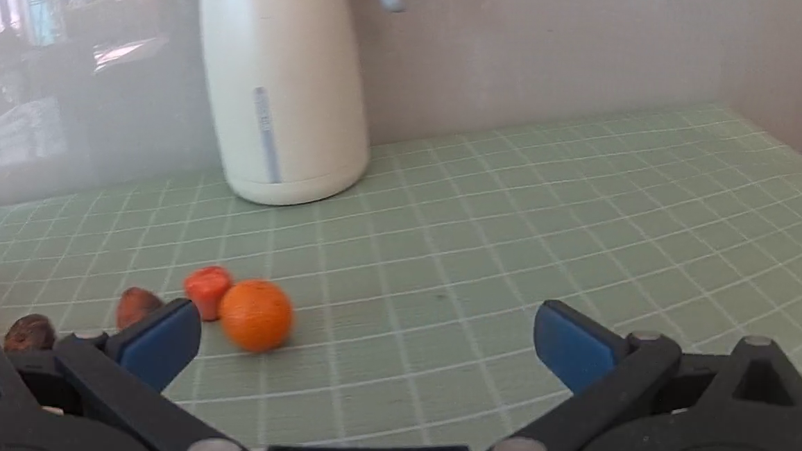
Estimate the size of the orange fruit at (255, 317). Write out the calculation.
Physical size: about 3.9 cm
Opposite edges: (255, 279), (255, 352)
Apparent size = 352 - 279 = 73 px
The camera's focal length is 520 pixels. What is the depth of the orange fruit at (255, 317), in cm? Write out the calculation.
Distance from the camera = focal length * physical size / apparent size = 520 * 3.9 / 73 = 27.8 cm
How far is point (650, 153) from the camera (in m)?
0.441
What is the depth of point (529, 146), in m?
0.479
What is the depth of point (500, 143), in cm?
49.1
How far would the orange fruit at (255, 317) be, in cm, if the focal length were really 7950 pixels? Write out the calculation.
Distance from the camera = focal length * physical size / apparent size = 7950 * 3.9 / 73 = 424.7 cm
